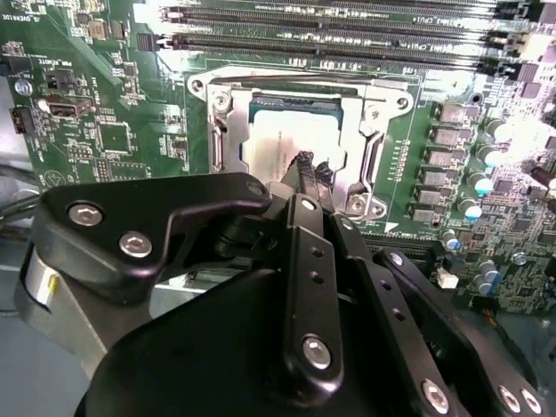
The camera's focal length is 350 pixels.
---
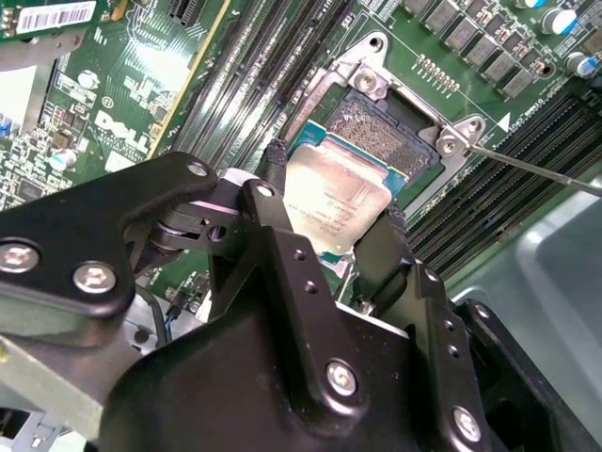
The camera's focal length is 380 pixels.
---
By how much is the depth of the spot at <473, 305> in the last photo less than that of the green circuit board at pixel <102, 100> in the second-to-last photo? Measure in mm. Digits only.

55

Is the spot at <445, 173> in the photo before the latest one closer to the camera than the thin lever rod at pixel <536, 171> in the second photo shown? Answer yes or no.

No

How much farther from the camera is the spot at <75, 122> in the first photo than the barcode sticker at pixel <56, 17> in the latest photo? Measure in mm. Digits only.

71

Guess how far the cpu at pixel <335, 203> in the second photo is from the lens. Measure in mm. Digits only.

146

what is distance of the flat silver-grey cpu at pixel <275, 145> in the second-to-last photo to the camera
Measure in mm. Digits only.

166

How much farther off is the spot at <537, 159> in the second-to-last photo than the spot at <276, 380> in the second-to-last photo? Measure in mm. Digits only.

104

